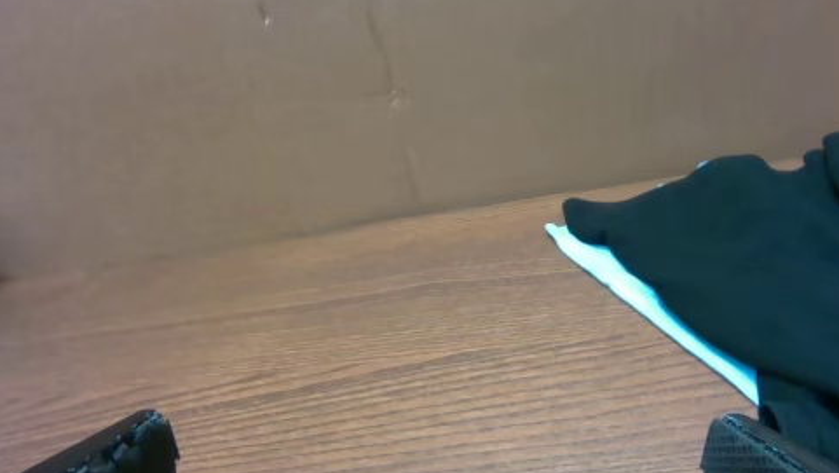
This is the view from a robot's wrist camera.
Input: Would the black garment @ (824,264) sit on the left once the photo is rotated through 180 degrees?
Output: yes
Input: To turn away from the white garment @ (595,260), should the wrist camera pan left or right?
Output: left
